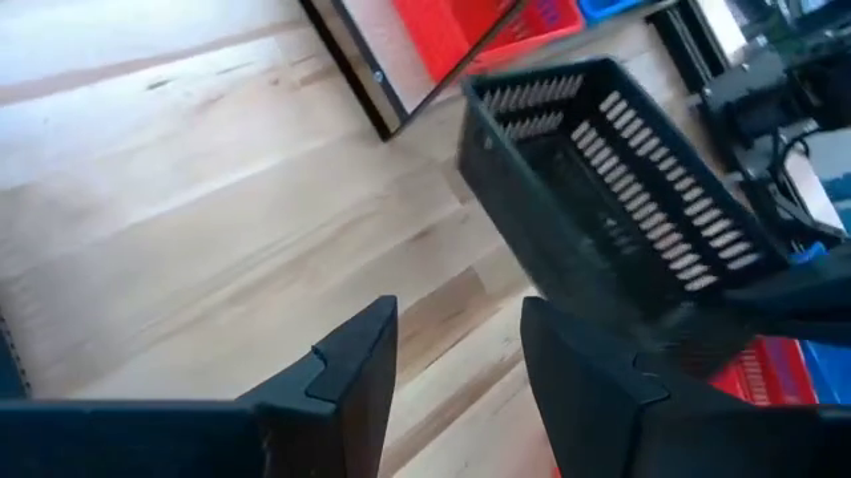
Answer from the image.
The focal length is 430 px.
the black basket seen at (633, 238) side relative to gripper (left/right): right
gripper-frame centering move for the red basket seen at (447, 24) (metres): right: 0.001 and up: 0.092
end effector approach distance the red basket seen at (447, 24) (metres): 0.197
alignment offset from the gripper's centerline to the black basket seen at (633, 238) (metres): right: 0.107 and down: 0.026
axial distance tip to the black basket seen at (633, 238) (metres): 0.137
